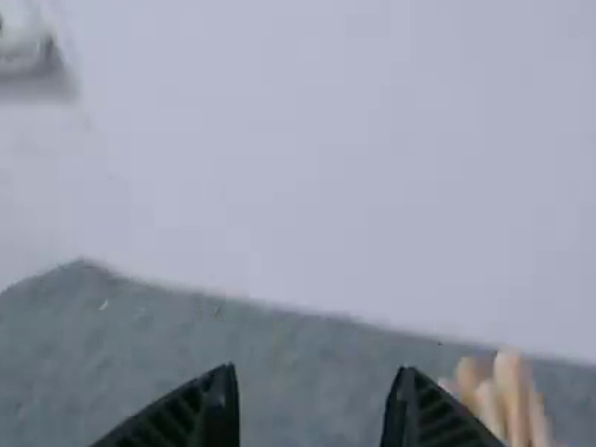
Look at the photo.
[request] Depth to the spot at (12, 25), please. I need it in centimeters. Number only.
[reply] 54.2
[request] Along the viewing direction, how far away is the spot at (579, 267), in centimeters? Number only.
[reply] 43.2
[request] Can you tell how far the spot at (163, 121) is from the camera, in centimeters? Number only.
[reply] 52.6
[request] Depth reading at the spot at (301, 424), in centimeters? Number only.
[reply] 44.7
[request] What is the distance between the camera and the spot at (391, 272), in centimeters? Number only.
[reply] 50.2
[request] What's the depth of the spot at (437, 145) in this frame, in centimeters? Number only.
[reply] 43.1
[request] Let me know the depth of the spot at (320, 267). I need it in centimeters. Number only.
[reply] 53.1
